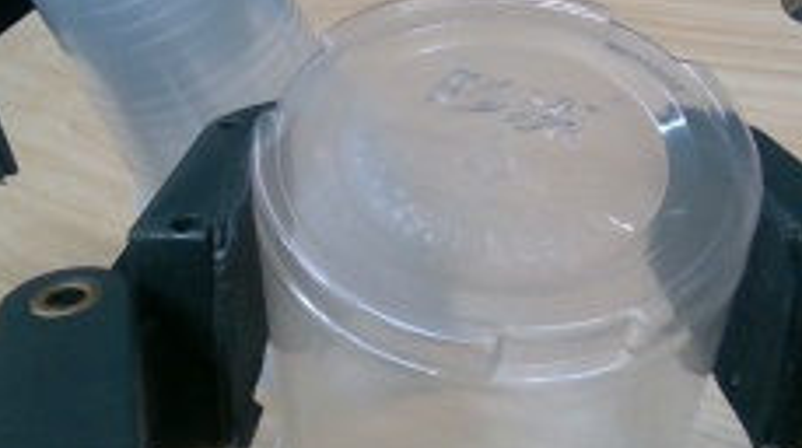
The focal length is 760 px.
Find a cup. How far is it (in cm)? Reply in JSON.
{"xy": [506, 166], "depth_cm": 8.6}
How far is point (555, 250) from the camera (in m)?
0.08
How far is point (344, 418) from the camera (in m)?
0.08
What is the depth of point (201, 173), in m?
0.09
